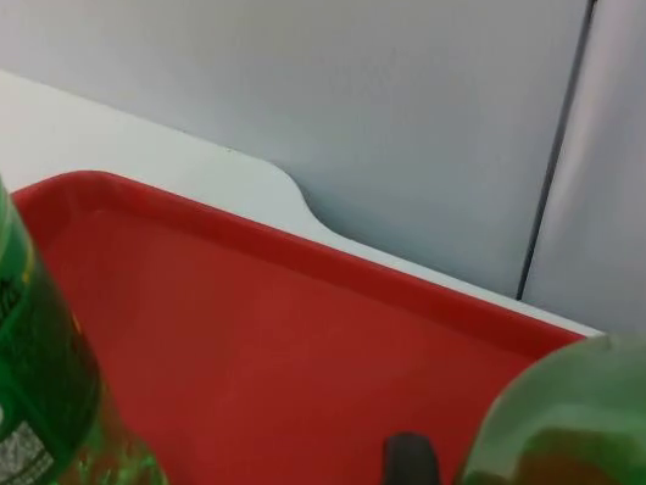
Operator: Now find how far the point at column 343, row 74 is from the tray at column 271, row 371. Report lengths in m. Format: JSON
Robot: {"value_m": 0.126}
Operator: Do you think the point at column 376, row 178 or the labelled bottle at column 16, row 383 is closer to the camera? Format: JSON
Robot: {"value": "labelled bottle at column 16, row 383"}
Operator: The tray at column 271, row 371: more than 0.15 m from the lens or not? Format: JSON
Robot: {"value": true}
